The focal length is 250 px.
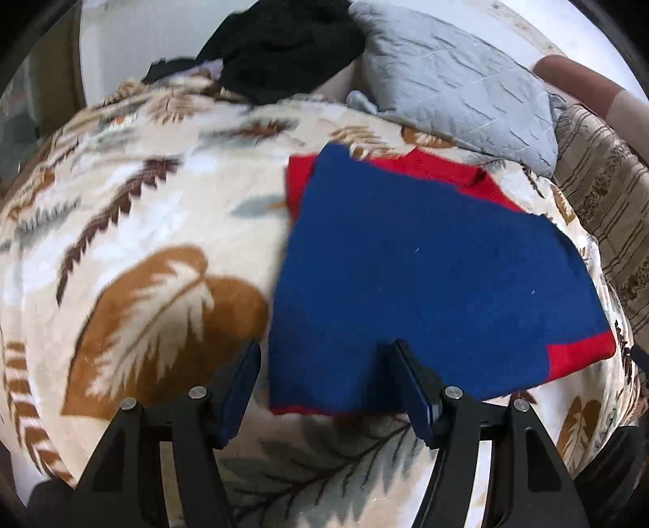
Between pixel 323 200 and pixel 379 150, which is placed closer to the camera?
pixel 323 200

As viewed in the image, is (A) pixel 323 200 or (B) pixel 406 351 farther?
(A) pixel 323 200

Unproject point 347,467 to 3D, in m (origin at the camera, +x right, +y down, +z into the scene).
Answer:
(0.012, 0.096, 0.100)

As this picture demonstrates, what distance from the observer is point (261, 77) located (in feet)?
1.216

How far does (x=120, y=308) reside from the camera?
12.3 cm

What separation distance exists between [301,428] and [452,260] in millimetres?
148

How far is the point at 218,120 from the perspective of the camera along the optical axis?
0.323m

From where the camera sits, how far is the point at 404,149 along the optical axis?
34.0 cm

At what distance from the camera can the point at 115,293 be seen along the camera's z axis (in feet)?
0.423

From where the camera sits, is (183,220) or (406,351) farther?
(183,220)

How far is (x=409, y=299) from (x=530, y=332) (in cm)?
11.1

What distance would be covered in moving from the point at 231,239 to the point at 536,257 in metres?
0.286

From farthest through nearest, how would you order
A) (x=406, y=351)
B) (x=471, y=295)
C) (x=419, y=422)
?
(x=471, y=295), (x=406, y=351), (x=419, y=422)

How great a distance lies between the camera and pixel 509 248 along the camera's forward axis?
0.183 meters

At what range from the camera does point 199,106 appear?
1.169 feet

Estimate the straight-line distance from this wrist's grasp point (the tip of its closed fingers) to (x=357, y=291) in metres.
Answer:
0.035

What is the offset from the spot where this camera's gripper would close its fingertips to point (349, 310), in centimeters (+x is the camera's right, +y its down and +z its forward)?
(1.4, -1.8, 0.2)

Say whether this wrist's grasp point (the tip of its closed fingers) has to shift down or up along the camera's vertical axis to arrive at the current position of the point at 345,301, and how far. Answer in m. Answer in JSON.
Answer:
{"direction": "up", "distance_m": 0.023}

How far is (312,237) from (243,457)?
134 mm

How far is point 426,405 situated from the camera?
0.231 ft

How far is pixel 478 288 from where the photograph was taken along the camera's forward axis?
15.2 cm

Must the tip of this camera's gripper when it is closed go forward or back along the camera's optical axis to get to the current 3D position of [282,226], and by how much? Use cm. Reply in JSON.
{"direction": "forward", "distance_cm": 6.3}

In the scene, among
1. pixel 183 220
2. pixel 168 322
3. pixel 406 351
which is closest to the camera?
pixel 406 351

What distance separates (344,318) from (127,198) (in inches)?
9.48

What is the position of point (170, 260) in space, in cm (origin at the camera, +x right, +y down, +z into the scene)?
(-10.9, -1.3, 15.3)

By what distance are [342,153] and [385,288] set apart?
0.538ft

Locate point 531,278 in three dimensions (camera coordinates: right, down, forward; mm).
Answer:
(189, -1, 167)
